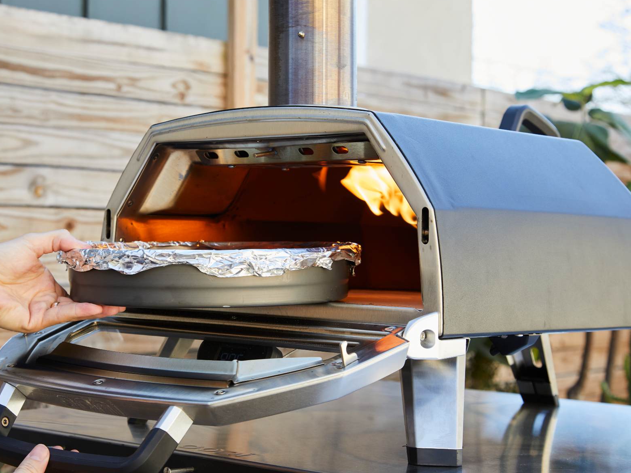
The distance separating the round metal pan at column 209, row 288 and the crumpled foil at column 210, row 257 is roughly 3.1cm.
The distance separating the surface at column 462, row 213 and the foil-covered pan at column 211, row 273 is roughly 25.4cm.
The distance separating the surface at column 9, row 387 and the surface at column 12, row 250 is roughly 18.5cm.
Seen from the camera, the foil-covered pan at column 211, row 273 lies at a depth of 111.5cm.
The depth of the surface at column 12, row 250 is 129.0cm.
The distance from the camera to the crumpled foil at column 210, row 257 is 111.4cm.
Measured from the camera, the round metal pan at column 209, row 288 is 112.0cm away.
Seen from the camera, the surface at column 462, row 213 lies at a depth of 112.1cm.
